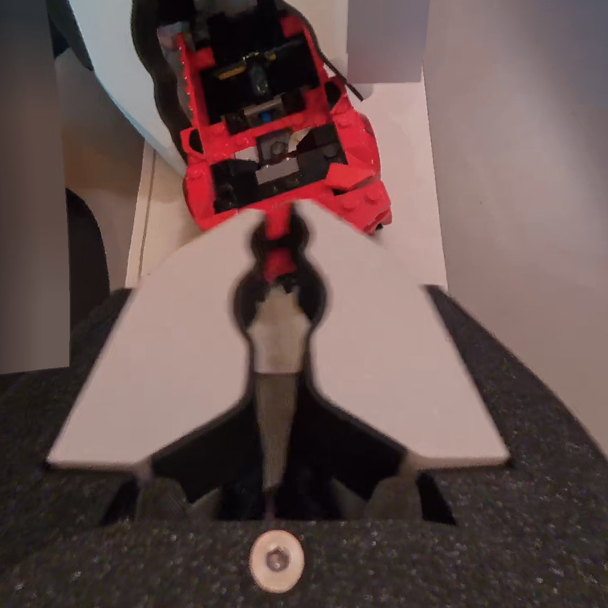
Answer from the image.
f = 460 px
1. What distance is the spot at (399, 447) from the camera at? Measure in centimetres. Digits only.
6.9
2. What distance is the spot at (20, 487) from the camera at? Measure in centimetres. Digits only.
6.2
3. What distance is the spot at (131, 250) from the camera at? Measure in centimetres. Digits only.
19.2
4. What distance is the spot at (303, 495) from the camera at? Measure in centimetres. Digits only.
16.0
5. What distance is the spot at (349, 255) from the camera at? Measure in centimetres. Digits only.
10.4
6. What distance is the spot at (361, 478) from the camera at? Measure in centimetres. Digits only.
7.4
